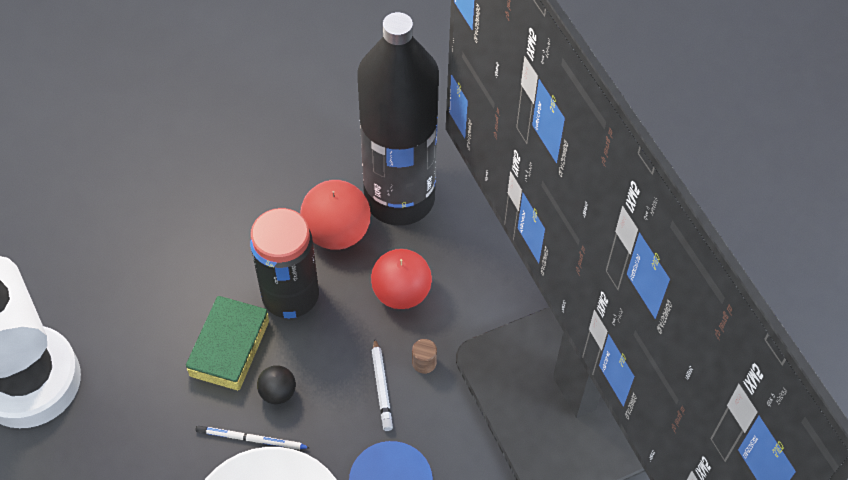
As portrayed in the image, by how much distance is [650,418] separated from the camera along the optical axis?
3.535ft

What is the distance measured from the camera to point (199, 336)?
1346 millimetres

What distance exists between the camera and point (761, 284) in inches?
55.99

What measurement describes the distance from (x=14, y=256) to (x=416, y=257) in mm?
484

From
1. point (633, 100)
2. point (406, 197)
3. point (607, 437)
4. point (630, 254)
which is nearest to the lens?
point (630, 254)

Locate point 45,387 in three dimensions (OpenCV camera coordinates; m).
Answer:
(-0.411, 0.160, 1.302)

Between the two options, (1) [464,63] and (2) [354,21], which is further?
(2) [354,21]

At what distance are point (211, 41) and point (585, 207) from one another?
753 millimetres

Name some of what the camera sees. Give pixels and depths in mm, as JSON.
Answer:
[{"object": "pencil", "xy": [382, 387], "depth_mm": 1334}, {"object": "bottle", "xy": [398, 124], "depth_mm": 1291}]

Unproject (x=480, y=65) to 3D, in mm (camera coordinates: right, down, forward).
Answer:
(55, -170, 1167)

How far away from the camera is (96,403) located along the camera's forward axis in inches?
52.40

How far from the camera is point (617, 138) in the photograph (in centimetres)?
92.9

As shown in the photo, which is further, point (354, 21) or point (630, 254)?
point (354, 21)

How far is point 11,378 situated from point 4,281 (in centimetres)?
12.1

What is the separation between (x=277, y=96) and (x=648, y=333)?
724 mm

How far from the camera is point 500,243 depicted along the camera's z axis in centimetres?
144.9

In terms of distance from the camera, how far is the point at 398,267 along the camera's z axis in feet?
4.444

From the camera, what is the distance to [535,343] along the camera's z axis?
1366mm
